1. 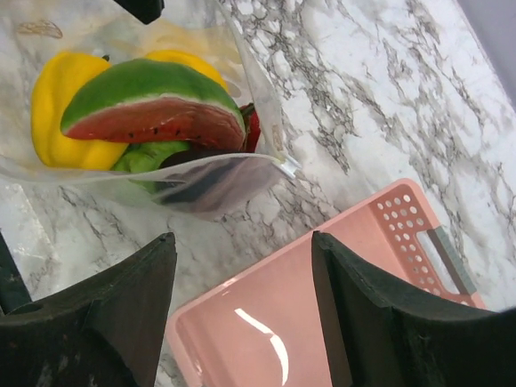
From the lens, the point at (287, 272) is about 0.405 meters away.
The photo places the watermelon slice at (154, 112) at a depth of 0.227 meters.
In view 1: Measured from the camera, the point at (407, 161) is 0.480 meters away.
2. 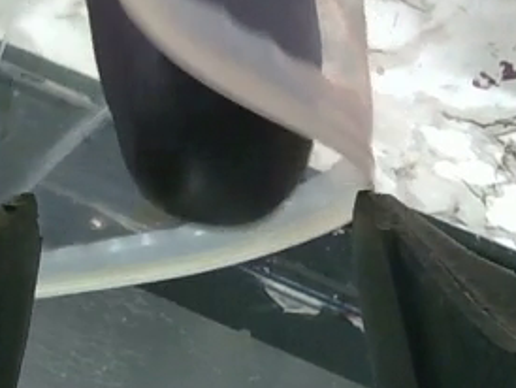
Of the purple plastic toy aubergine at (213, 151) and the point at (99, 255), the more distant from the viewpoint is the point at (99, 255).
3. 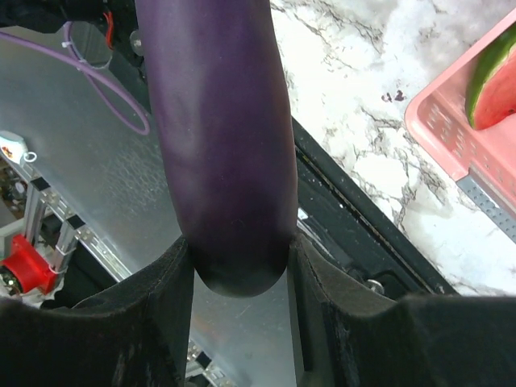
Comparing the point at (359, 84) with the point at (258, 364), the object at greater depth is the point at (258, 364).
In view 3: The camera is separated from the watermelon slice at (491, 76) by 0.223 meters.
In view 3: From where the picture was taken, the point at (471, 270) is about 0.334 meters away.
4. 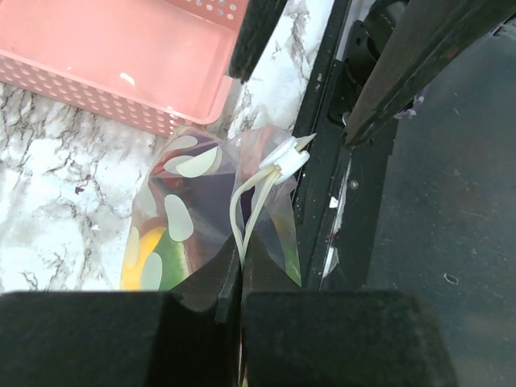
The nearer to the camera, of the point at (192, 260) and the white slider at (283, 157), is the white slider at (283, 157).
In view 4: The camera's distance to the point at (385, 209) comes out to 0.451 meters.
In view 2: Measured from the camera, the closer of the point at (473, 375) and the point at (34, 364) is the point at (473, 375).
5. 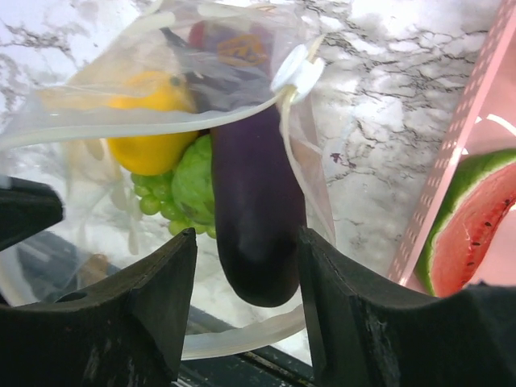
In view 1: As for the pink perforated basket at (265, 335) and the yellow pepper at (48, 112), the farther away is the pink perforated basket.
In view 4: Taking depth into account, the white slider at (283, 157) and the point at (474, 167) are 0.543 meters apart.
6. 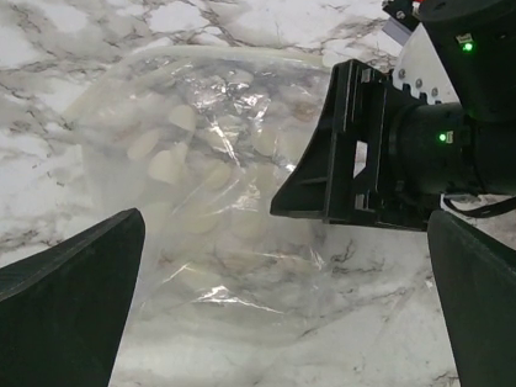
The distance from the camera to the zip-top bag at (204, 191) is 0.422 meters.
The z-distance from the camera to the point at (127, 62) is 0.460 meters.
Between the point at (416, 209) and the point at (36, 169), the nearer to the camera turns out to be the point at (416, 209).
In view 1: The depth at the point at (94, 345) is 0.074 meters.
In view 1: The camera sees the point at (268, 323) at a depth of 0.389 meters.
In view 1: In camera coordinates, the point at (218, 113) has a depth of 0.251 meters.
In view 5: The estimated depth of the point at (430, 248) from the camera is 0.243 meters.
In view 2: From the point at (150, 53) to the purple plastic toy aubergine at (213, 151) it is 0.025 meters.
